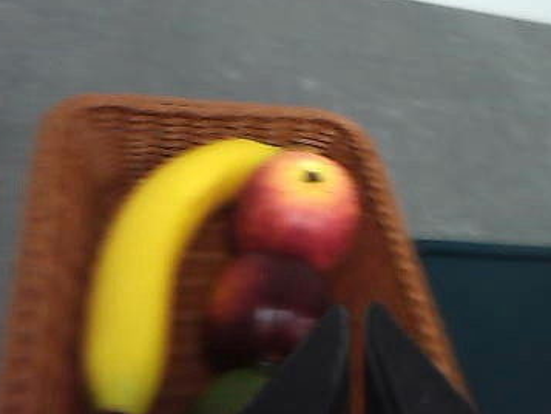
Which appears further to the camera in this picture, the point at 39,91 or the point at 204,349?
the point at 39,91

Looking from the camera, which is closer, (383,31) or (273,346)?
(273,346)

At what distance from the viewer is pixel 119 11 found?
2.014ft

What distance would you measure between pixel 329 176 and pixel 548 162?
0.28m

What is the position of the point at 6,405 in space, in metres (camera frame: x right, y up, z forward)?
(-0.101, -0.075, 0.289)

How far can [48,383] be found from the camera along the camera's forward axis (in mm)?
306

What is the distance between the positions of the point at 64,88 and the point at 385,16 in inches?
13.77

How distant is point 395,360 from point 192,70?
502 mm

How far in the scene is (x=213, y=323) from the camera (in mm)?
352

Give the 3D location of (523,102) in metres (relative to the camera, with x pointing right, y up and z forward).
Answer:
(0.241, 0.101, 0.655)

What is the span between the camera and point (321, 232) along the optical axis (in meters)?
0.38

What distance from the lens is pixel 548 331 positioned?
44.6 centimetres

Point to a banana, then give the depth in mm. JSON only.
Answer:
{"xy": [148, 266], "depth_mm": 358}

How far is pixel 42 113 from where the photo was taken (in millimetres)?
502

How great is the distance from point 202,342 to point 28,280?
0.10 meters

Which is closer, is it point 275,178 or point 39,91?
point 275,178

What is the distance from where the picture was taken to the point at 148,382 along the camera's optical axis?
1.066 ft

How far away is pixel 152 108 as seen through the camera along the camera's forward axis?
0.42 metres
